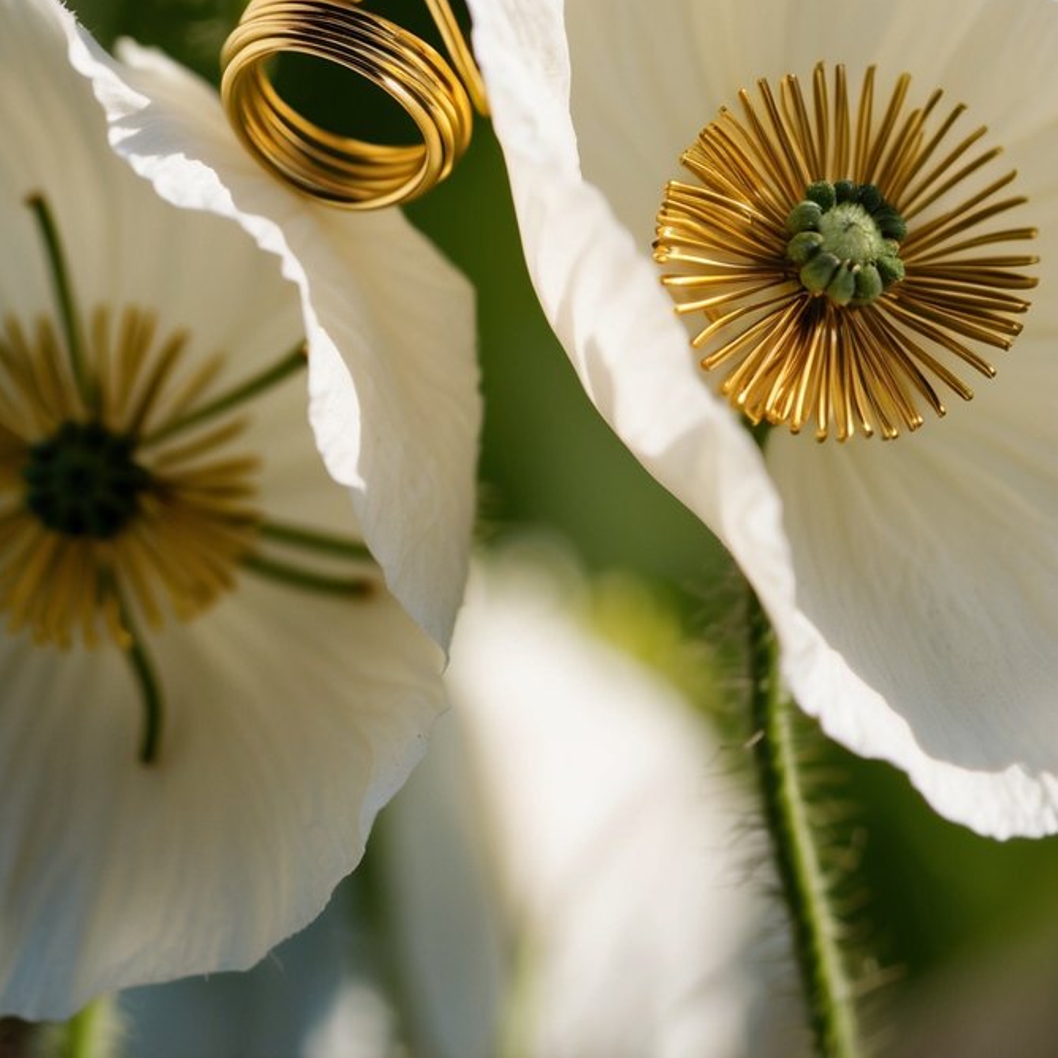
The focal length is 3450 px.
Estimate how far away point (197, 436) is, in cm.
25.3
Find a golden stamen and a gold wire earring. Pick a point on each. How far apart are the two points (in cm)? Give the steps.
Golden stamen: at (843, 254), depth ≈ 23.0 cm
Gold wire earring: at (355, 48), depth ≈ 22.6 cm
Offset across the image ≈ 3.5 cm
Depth offset = 23.0 − 22.6 = 0.4 cm
Straight-line distance = √(offset across the image² + depth offset²) = √(3.5² + 0.4²) = 3.5 cm
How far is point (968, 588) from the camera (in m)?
0.23
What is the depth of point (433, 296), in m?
0.23
